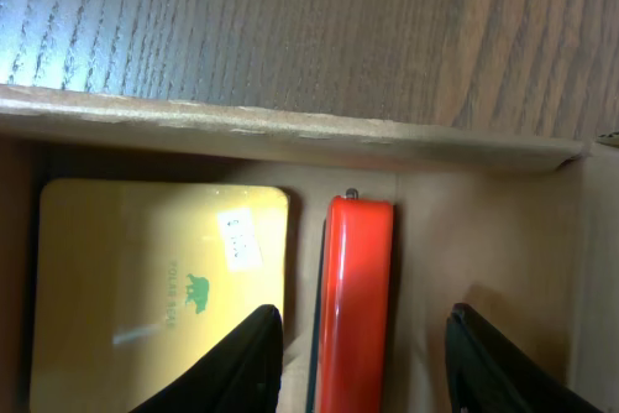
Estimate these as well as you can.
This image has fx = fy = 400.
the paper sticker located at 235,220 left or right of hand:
left
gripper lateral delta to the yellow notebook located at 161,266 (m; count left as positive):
0.070
